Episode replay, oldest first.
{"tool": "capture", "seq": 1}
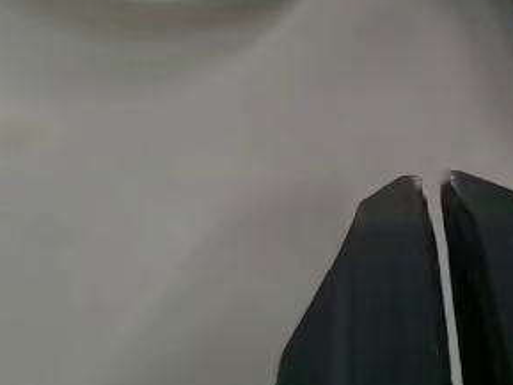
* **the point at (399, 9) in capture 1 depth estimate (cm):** 18
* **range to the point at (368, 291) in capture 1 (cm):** 7
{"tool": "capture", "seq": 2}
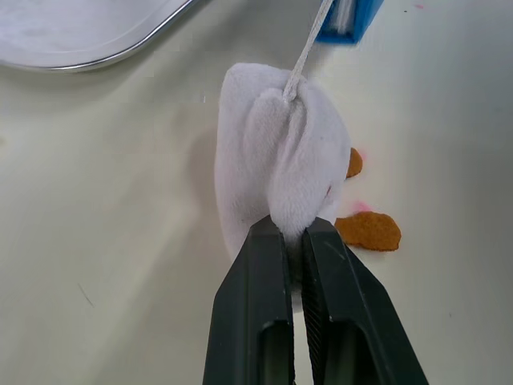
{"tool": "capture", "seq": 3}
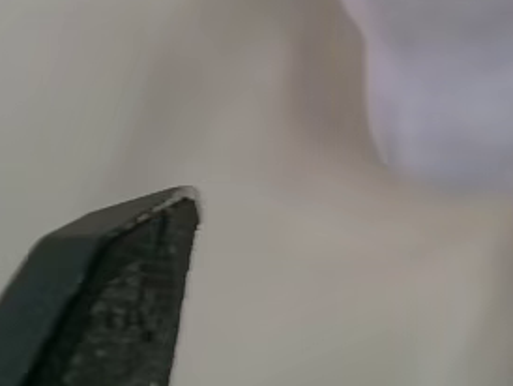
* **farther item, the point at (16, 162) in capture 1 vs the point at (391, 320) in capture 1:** point at (16, 162) in capture 1
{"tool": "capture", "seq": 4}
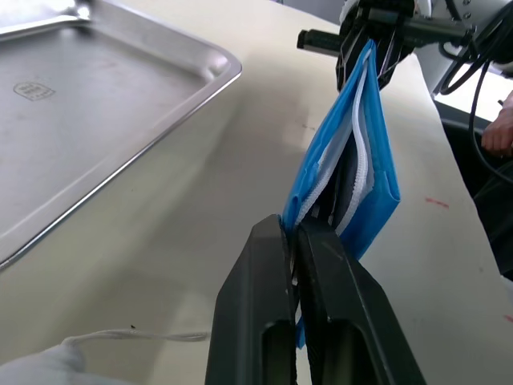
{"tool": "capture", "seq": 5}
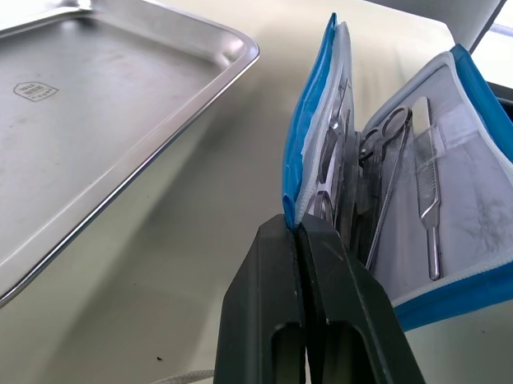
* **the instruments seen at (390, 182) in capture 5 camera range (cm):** 15
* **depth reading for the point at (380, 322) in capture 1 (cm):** 7
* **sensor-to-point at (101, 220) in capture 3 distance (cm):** 9
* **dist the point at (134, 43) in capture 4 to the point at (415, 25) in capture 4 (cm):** 26
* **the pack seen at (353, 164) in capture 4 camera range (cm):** 10
